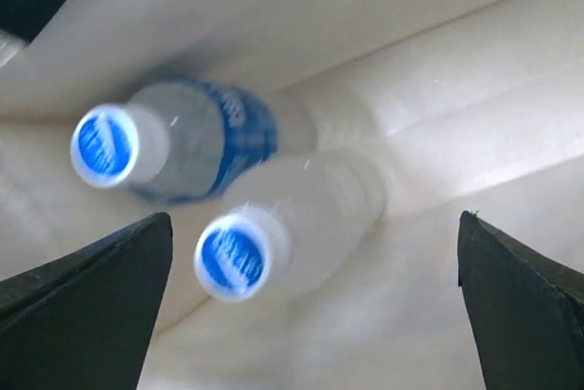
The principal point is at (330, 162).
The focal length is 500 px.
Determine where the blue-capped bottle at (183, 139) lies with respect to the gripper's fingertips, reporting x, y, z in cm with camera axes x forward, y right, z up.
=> (6.6, -5.8, 2.8)
